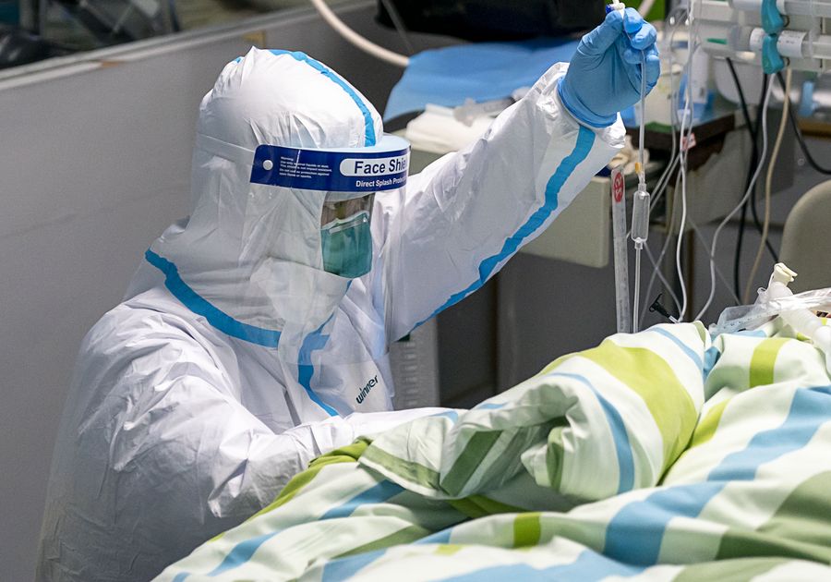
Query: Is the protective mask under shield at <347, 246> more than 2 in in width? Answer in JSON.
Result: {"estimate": true}
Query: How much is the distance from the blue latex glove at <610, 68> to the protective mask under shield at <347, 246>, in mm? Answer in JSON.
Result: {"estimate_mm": 497}
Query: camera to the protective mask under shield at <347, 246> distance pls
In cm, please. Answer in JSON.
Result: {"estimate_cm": 272.0}
